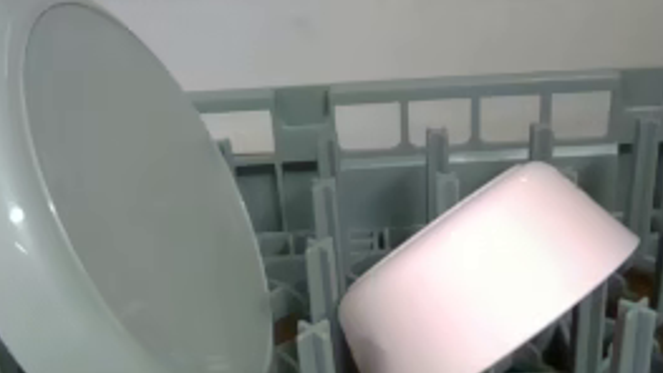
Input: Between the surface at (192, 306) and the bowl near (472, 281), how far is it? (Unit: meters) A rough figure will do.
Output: approx 0.10 meters
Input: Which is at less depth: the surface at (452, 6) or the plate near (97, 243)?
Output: The plate near (97, 243) is nearer.
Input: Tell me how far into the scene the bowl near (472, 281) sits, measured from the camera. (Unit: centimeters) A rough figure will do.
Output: Looks like 26 centimeters.
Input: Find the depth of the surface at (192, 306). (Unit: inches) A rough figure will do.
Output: Depth: 12 inches.
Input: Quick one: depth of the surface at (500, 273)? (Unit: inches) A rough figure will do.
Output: I'd estimate 10 inches.
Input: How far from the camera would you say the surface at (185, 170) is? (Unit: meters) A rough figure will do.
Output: Approximately 0.33 meters.
